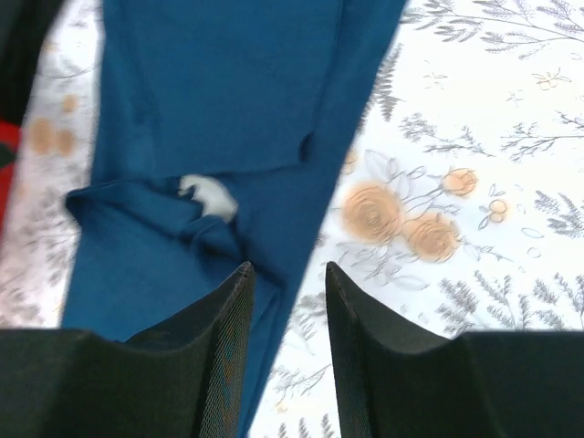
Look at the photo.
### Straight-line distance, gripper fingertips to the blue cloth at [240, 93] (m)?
0.171 m.

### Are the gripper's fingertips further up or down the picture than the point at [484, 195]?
Down.

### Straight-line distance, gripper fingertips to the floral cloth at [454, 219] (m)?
0.124 m.

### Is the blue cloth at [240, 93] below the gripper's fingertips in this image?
No.

